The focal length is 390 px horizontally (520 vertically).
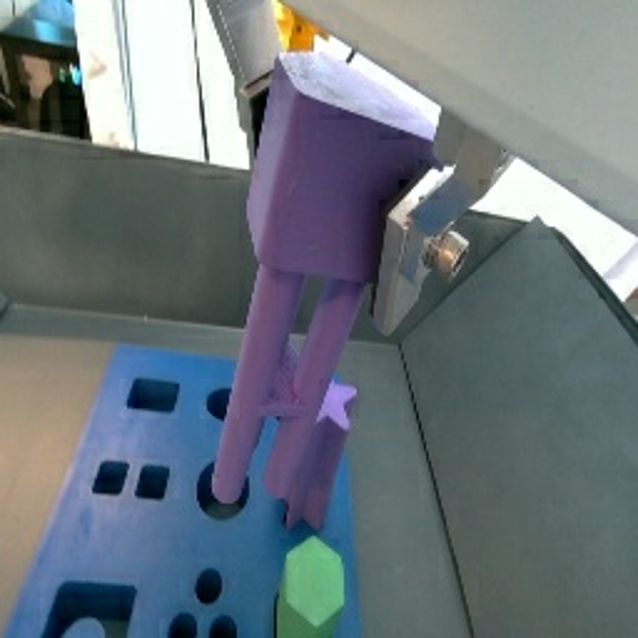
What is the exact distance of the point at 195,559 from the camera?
0.283m

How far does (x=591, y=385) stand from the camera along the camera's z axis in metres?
0.349

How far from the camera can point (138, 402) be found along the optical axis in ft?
1.252

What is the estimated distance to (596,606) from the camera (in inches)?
11.15

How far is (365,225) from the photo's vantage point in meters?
0.130

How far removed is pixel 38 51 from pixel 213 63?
182.0 centimetres

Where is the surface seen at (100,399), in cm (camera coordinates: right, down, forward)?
(-19.0, 5.5, 34.7)

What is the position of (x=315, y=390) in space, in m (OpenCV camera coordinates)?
(0.002, 0.024, 0.175)

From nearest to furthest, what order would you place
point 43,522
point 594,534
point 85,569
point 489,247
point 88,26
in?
1. point 85,569
2. point 594,534
3. point 43,522
4. point 88,26
5. point 489,247

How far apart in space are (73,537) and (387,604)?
0.254 metres

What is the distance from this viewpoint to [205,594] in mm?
290

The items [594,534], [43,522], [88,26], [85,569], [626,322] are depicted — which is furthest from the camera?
[88,26]

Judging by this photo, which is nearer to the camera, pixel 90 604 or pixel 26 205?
pixel 90 604

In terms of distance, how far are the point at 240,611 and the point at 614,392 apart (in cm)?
33.6

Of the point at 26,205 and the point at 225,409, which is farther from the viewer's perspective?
the point at 26,205

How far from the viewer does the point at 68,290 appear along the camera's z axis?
0.463 meters

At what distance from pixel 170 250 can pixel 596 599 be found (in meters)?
0.469

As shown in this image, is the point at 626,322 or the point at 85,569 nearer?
the point at 85,569

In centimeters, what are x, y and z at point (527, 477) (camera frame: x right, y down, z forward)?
(19.6, 10.8, 35.2)

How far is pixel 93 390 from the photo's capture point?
41.1 cm

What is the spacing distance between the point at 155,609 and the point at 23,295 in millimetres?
354

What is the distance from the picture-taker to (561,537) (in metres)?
0.315

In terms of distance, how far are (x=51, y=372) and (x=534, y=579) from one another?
487 millimetres
